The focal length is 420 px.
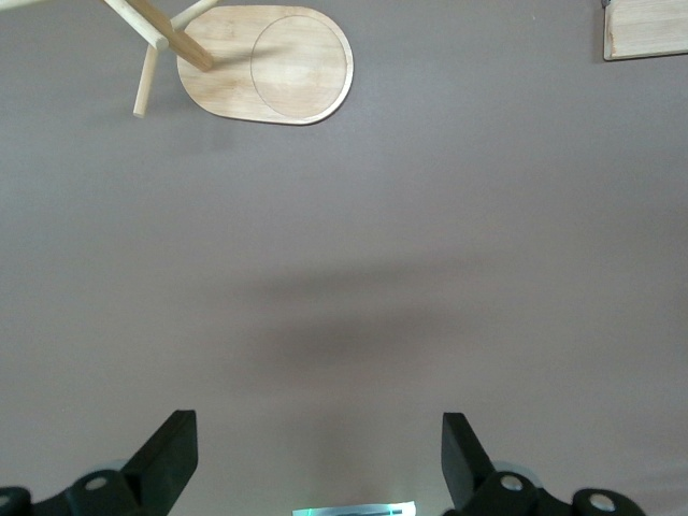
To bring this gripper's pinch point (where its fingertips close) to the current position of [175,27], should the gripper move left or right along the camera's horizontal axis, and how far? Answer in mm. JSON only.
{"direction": "left", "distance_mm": 154}

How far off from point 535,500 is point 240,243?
1.691 feet

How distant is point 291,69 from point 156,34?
0.658 ft

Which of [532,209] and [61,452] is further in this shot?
[61,452]

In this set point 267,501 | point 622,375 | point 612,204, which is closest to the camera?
point 612,204

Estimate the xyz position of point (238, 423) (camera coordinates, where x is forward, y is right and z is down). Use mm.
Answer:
(626, -165, 242)

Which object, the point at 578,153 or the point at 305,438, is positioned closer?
the point at 578,153

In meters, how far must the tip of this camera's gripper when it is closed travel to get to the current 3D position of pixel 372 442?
0.51

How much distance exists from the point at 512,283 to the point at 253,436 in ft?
1.46

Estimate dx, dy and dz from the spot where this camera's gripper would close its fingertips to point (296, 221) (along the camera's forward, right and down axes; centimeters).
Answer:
(39.9, -5.9, -11.7)

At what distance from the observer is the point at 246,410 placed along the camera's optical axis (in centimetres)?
62.1

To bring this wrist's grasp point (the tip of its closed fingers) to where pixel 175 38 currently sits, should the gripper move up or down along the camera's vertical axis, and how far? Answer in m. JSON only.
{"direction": "up", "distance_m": 0.282}

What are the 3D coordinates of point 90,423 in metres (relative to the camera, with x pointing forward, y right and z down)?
(0.628, -0.390, 0.244)

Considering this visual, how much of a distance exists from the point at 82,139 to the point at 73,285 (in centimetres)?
20.2

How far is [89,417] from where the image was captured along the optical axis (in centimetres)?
62.6

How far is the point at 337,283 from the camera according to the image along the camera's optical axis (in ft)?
1.90

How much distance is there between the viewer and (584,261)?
57.1cm

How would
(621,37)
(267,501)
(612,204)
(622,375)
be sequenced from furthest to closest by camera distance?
(267,501)
(622,375)
(612,204)
(621,37)

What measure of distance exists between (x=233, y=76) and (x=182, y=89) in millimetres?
71

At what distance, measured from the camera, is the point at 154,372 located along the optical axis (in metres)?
0.61

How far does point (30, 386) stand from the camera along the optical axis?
61.6 centimetres

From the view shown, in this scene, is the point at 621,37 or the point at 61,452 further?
the point at 61,452

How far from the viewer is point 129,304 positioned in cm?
58.9

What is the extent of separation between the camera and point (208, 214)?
562 millimetres

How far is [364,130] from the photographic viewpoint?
53.8 cm

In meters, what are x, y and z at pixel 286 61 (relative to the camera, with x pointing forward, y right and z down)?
(0.516, -0.076, -0.250)

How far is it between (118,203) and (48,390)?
1.015ft
